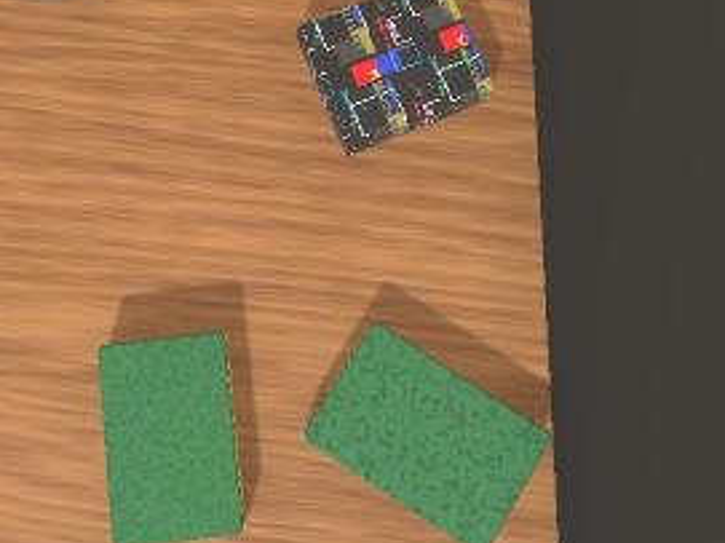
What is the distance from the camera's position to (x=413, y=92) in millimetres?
604

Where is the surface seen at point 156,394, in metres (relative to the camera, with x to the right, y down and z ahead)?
(-0.106, 0.063, 0.582)

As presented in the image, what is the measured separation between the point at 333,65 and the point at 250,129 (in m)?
0.062

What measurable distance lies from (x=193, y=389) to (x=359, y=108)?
17.3 centimetres

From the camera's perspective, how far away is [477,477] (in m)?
0.592

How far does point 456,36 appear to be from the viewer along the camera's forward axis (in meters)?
0.608

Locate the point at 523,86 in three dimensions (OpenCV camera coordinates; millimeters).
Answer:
(92, -106, 637)

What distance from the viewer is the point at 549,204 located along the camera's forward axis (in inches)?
23.92

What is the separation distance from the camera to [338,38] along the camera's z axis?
23.81 inches

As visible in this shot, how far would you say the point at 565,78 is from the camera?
561mm

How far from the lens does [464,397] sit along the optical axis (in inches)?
23.43

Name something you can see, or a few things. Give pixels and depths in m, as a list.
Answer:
- sponge (429, 437): 0.592 m
- box (394, 62): 0.605 m

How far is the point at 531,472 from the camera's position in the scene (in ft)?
1.948
